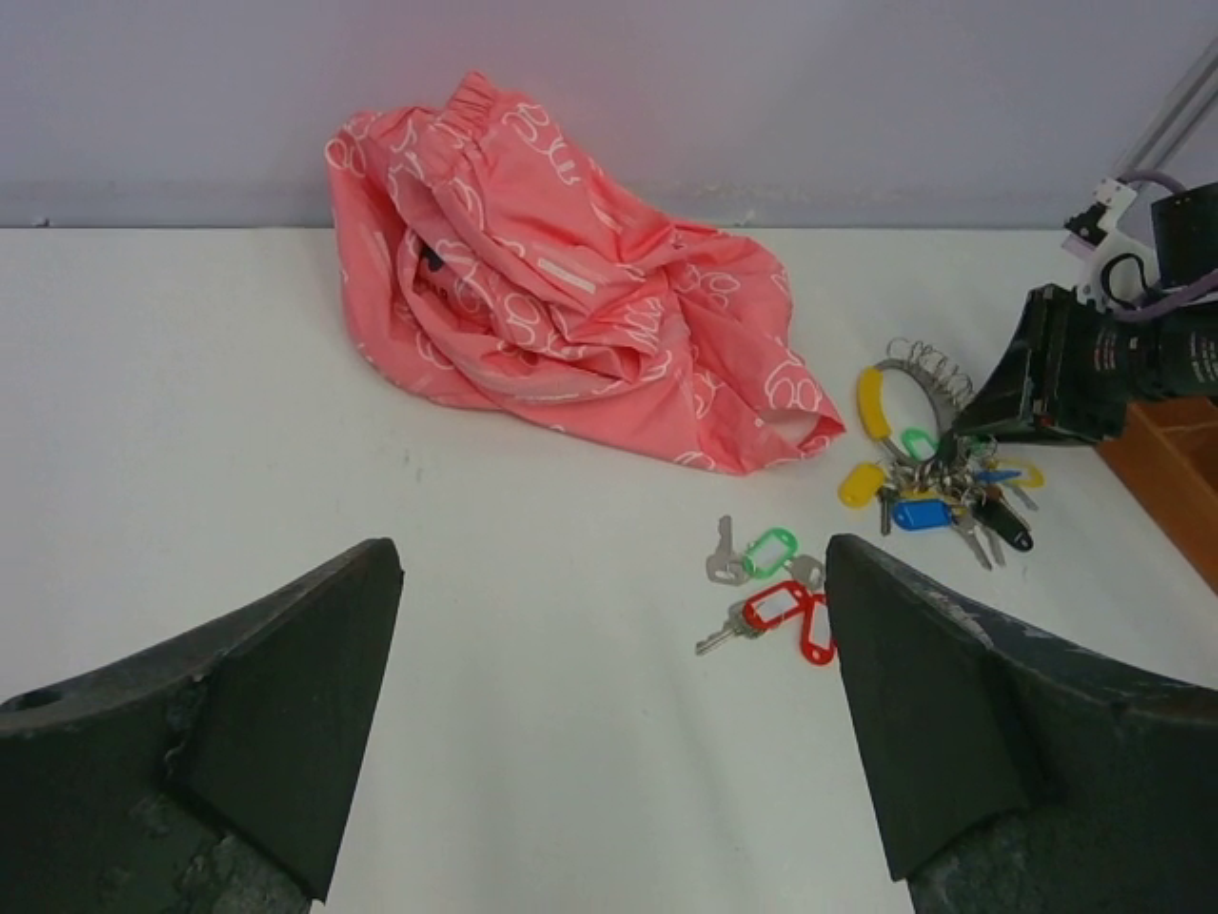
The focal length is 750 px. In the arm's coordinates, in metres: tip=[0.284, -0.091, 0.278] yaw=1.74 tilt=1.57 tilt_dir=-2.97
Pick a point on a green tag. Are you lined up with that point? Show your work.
Green tag: at (767, 553)
Where the gripper would land if lowered straight down: (512, 848)
Gap right in the picture ≈ 0.150 m
Gap up in the picture ≈ 0.177 m
Picture right, in the arm's axes = (cos(yaw), sin(yaw)) = (cos(1.74), sin(1.74)) = (-0.168, 0.986)
Picture up, in the arm's axes = (-sin(yaw), cos(yaw)) = (-0.986, -0.168)
Move = gap right · picture right + gap up · picture up = 0.150 · (-0.168, 0.986) + 0.177 · (-0.986, -0.168) = (-0.200, 0.118) m
Target = tip + move = (0.284, -0.091) + (-0.200, 0.118) = (0.084, 0.027) m
Distance to move = √((-0.200)² + 0.118²) = 0.232 m
Lined up (within 0.02 m)? 0.232 ≥ 0.02, so no
